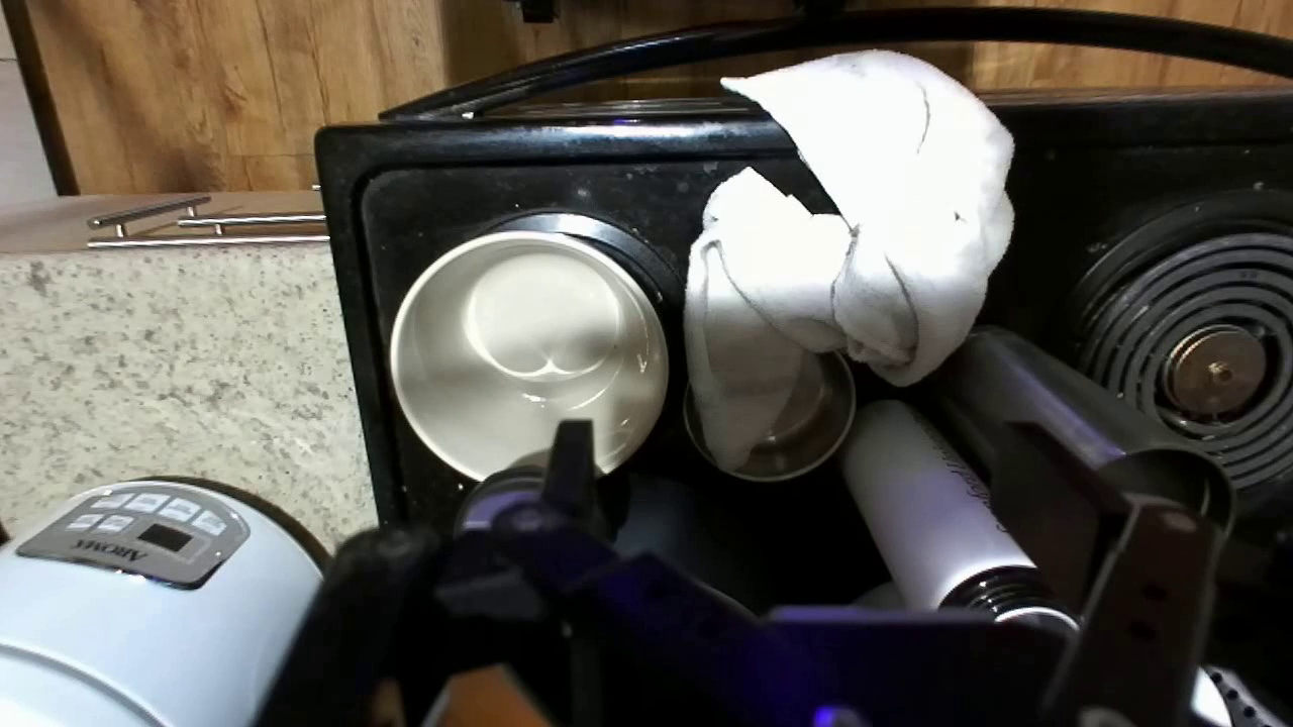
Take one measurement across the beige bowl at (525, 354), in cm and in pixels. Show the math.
True span ≈ 16.1 cm
Opposite edges: (389, 361), (667, 347)
Apparent span = √((667 - 389)² + (361 - 347)²) = 278 px
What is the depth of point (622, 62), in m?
0.49
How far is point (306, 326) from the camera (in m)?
0.55
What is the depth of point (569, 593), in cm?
9.4
